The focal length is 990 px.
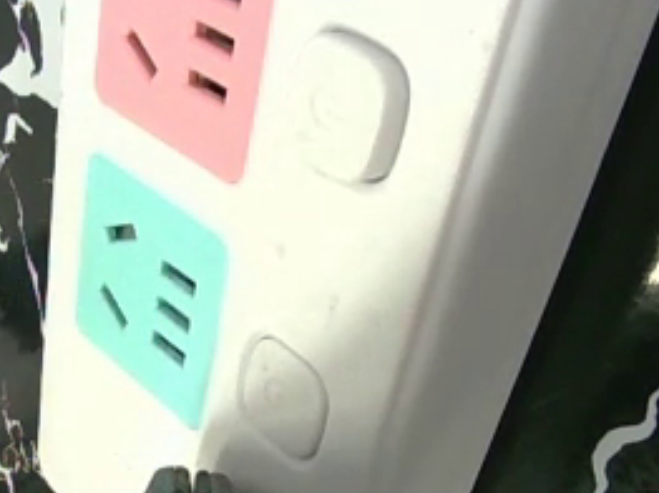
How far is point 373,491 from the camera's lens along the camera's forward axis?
12.4 centimetres

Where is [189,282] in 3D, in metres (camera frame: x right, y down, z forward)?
(-0.020, 0.005, 0.140)

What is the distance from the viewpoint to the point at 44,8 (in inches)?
8.18

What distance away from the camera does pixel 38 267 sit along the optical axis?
0.234m

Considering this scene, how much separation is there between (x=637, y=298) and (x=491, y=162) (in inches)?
1.36

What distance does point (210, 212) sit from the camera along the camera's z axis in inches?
5.24

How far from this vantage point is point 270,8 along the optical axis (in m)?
0.117

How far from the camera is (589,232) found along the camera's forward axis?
131mm

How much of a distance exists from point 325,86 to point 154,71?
0.032m

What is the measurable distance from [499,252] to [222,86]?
40 mm

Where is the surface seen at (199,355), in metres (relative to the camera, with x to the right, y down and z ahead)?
(-0.019, 0.016, 0.142)

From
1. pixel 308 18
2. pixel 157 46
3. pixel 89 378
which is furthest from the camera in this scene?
pixel 89 378

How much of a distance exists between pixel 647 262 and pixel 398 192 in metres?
0.036

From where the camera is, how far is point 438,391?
0.120 meters

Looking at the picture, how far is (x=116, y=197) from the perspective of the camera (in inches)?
5.84

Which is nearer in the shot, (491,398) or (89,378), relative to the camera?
(491,398)

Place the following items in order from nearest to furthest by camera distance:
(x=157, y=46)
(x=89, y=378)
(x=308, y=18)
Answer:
(x=308, y=18), (x=157, y=46), (x=89, y=378)

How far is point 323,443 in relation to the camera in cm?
12.8

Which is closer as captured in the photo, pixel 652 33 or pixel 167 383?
pixel 652 33

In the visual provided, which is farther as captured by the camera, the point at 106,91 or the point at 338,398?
the point at 106,91

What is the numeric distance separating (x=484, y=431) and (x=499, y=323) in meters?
0.021

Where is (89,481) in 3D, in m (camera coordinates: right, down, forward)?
(-0.044, 0.043, 0.174)

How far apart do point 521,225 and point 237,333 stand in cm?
4.2
